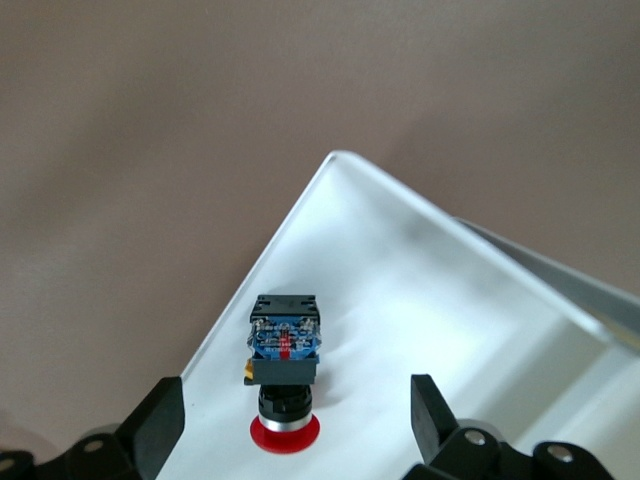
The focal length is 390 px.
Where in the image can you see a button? column 285, row 365
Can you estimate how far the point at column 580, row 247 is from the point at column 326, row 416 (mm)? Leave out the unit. 296
